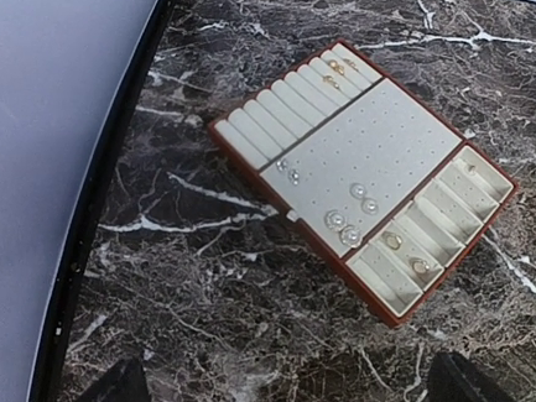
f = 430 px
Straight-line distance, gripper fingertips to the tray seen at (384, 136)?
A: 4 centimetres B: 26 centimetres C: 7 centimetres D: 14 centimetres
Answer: B
